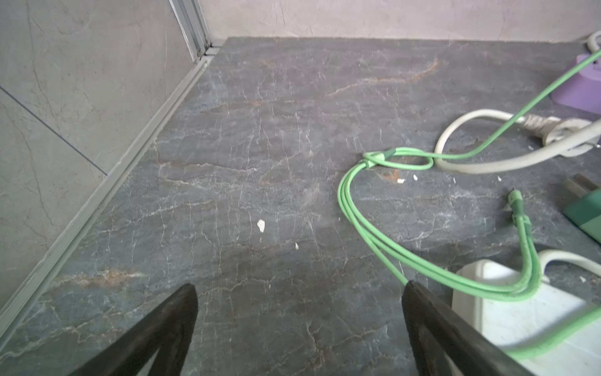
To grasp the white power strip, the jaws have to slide right.
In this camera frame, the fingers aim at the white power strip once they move down.
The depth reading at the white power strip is 4.6 inches.
